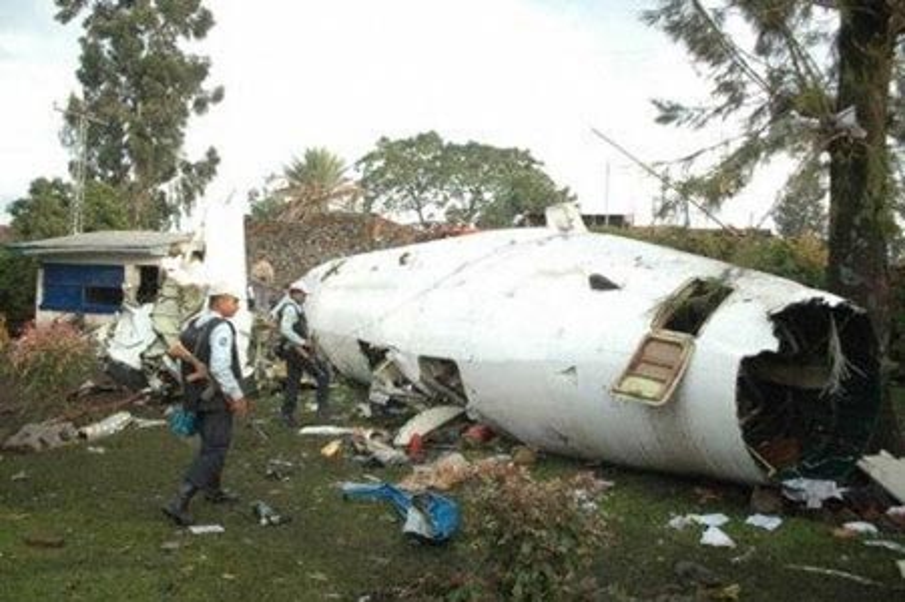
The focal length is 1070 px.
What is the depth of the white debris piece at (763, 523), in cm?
890.6
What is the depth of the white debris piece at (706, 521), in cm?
894.9
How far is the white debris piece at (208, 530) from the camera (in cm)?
858.6
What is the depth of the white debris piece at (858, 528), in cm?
880.5
